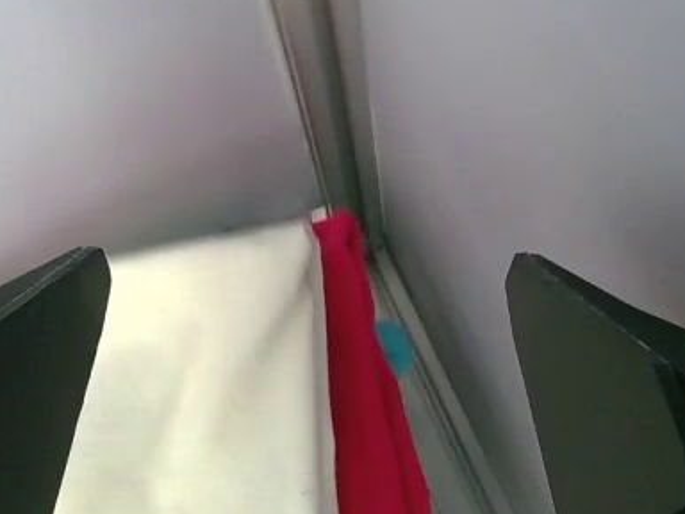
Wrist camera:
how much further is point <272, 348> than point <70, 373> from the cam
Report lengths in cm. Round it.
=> 13
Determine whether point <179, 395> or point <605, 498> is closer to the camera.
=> point <605, 498>
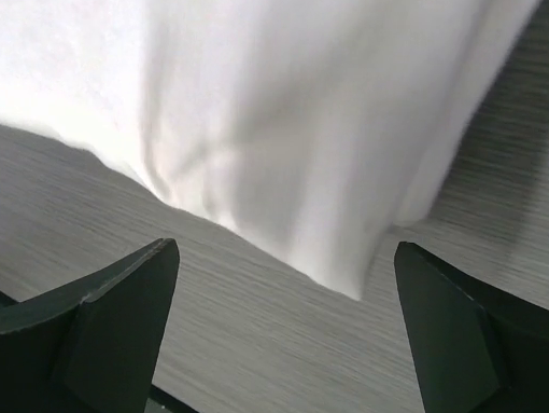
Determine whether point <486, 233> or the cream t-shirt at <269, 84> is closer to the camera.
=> cream t-shirt at <269, 84>
